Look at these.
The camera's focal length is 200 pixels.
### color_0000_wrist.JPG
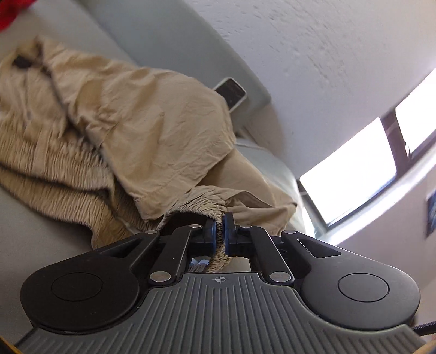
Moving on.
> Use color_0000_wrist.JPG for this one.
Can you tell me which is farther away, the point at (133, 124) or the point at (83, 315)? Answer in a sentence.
That's the point at (133, 124).
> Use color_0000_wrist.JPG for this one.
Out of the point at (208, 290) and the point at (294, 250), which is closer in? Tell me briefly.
Going with the point at (208, 290).
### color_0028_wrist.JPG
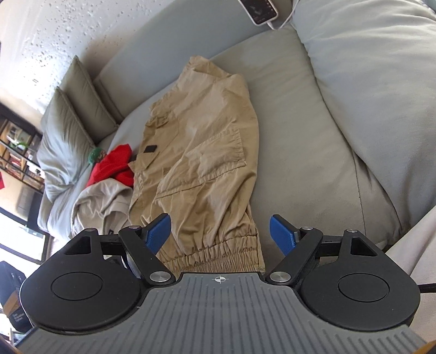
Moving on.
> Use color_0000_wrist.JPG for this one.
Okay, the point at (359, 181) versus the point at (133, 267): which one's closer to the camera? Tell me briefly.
Closer: the point at (133, 267)
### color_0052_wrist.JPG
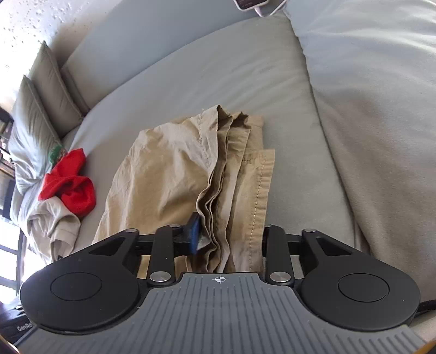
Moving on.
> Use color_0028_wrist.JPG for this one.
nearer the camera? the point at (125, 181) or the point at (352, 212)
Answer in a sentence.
The point at (352, 212) is in front.
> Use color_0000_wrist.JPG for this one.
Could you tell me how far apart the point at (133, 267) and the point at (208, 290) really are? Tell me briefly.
Just about 2.9 cm.
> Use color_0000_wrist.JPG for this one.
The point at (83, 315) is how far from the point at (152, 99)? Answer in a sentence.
My estimate is 26.1 cm.
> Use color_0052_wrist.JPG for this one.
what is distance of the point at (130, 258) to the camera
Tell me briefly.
Depth: 7.1 cm.
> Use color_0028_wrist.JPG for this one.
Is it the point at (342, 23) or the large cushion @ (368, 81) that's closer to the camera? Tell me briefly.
The large cushion @ (368, 81), I think.
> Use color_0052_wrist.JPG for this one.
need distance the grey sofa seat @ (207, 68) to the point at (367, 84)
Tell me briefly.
Estimated: 29.1 cm.
